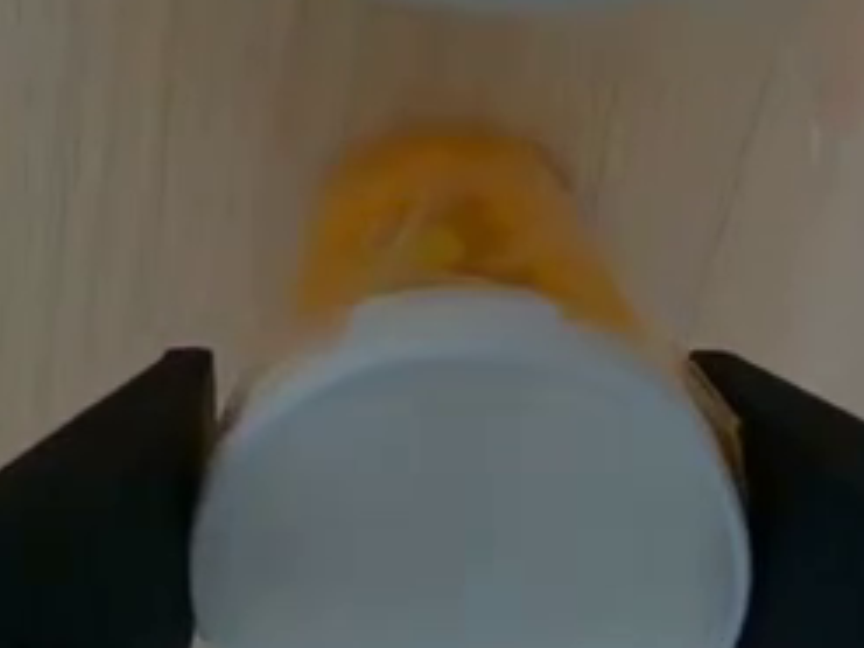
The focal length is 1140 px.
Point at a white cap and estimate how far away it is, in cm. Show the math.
Location: (473, 544)
Opposite edges: (194, 542), (746, 542)
Apparent size = 746 - 194 = 552 px
Real size ~ 4.2 cm
Depth = focal length * real size / apparent size = 1140 * 4.2 / 552 = 8.7 cm
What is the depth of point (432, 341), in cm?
8.2
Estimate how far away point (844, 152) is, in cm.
29.9
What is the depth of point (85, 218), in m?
0.155
